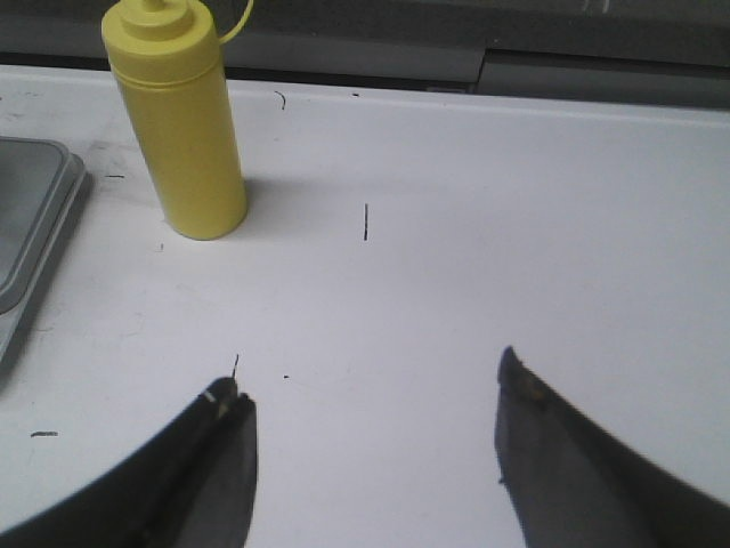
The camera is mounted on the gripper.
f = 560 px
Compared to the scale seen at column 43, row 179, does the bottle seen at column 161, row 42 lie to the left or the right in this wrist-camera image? right
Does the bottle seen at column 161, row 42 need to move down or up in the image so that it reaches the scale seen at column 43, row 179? down
